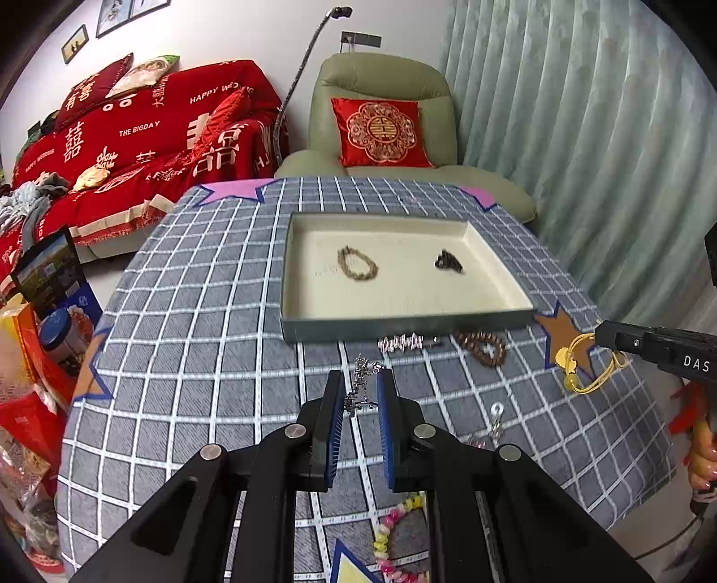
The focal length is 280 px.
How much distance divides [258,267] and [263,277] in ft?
0.076

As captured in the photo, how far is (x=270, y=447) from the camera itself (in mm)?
71

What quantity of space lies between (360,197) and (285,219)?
0.565 ft

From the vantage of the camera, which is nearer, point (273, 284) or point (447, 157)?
point (273, 284)

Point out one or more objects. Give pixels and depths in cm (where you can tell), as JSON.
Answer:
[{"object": "red-covered sofa", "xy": [135, 135]}, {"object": "pastel bead bracelet", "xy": [395, 534]}, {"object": "green armchair", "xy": [385, 77], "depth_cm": 103.7}, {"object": "silver pendant", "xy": [495, 417], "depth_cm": 22.1}, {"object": "gold chain bracelet", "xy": [357, 263]}, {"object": "brown bead bracelet", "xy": [482, 348]}]

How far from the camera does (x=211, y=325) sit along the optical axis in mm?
261

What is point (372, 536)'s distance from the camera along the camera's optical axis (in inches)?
5.74

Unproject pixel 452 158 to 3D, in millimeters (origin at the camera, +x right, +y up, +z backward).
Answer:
(479, 784, -1260)

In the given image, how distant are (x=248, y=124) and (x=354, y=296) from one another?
2.950 ft

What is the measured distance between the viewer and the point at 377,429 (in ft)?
0.685

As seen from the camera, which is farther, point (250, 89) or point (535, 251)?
point (250, 89)

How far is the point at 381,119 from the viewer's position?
1012 millimetres

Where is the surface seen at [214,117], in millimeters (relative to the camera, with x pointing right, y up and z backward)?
(-622, 798, -840)

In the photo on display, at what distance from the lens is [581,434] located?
8.06 inches

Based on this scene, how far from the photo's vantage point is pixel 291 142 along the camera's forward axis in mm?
1459

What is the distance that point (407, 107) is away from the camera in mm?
1052

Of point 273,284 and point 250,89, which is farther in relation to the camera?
point 250,89

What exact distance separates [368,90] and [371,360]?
138.4cm
